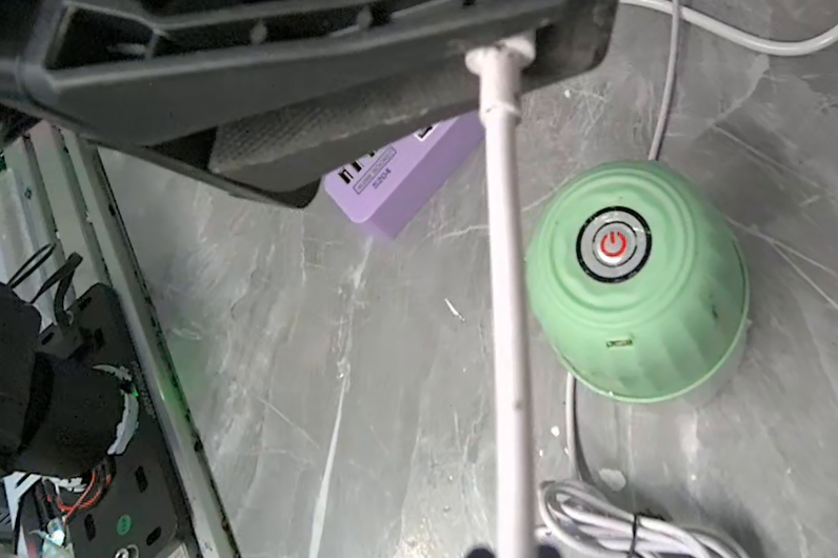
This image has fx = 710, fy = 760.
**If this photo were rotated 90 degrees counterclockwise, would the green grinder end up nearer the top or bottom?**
Top

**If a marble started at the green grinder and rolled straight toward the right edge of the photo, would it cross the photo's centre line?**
No

